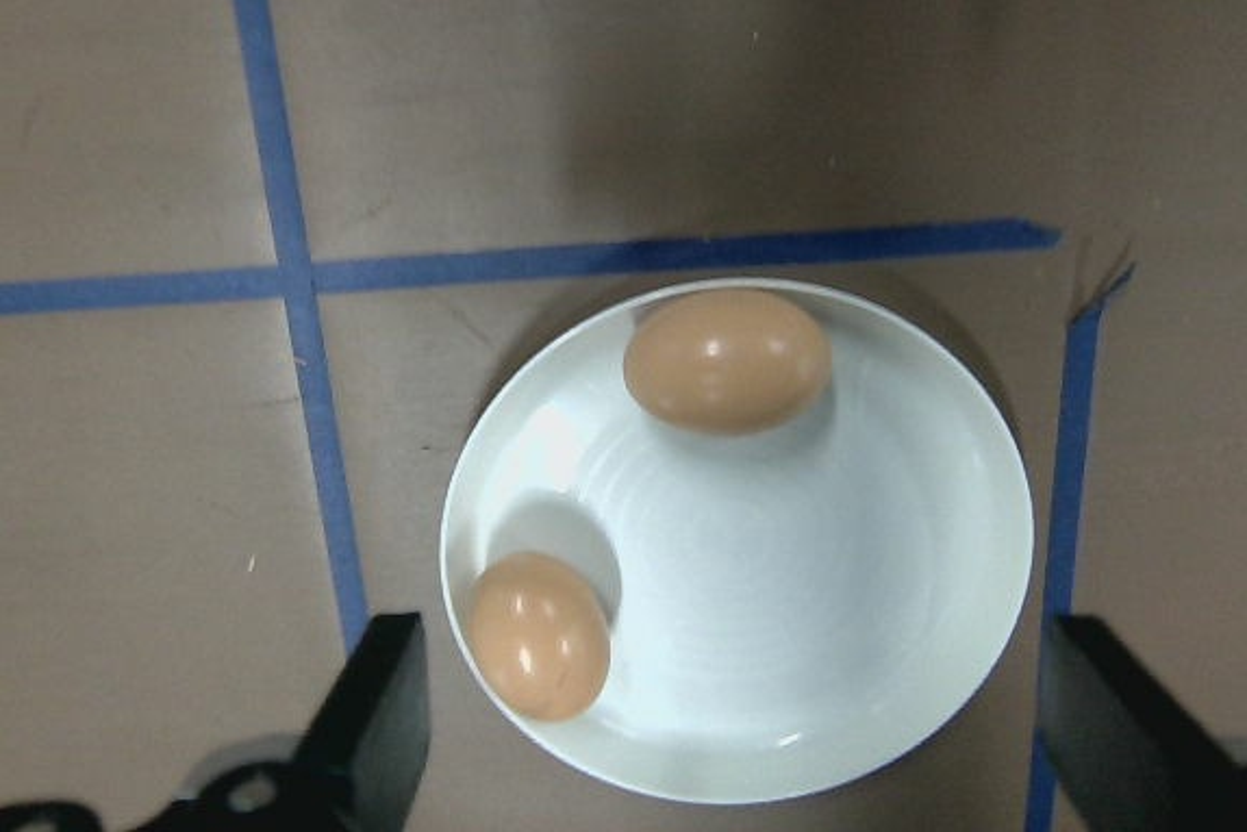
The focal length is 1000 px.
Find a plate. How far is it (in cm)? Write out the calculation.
Location: (820, 596)
Edge pixels: (439, 541), (1033, 541)
Apparent size = 1033 − 439 = 594 px
True size ≈ 18.6 cm
Distance from the camera = focal length × true size ÷ apparent size = 1000 × 18.6 ÷ 594 = 31.3 cm
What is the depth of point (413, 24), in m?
0.285
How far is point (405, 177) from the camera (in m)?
0.298
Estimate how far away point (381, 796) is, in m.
0.120
